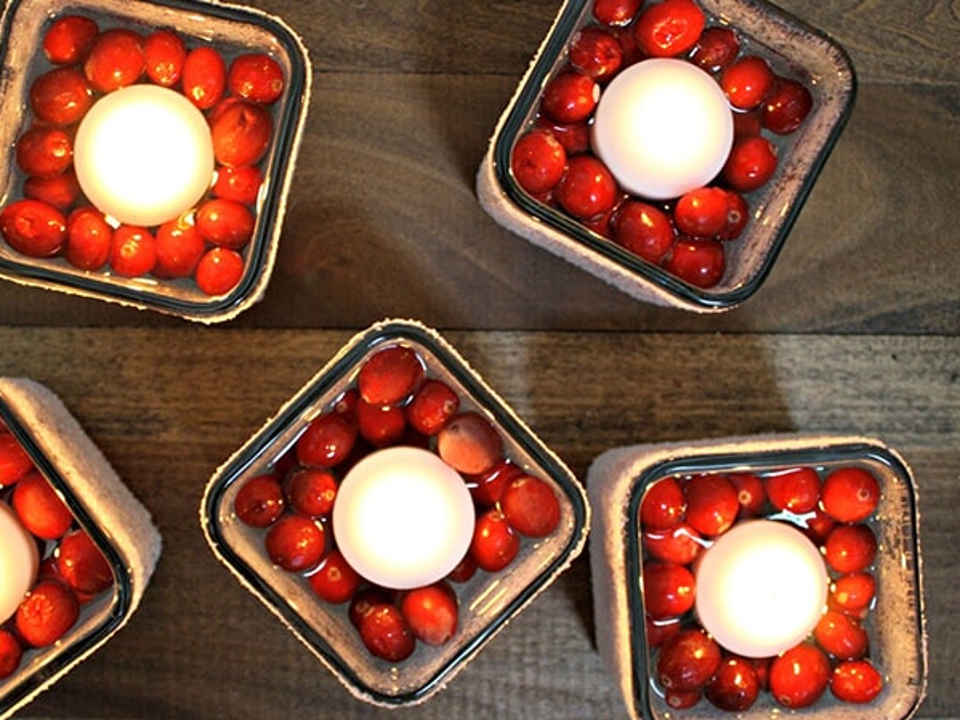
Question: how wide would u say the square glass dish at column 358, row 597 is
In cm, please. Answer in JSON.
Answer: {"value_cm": 10.2}

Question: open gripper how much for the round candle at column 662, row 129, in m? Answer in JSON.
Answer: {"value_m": 0.040}

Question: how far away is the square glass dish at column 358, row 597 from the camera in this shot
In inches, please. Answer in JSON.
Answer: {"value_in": 17.0}

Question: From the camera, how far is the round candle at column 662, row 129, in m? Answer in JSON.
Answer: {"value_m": 0.430}

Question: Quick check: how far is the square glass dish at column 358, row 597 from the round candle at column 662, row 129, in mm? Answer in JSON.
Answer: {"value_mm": 158}

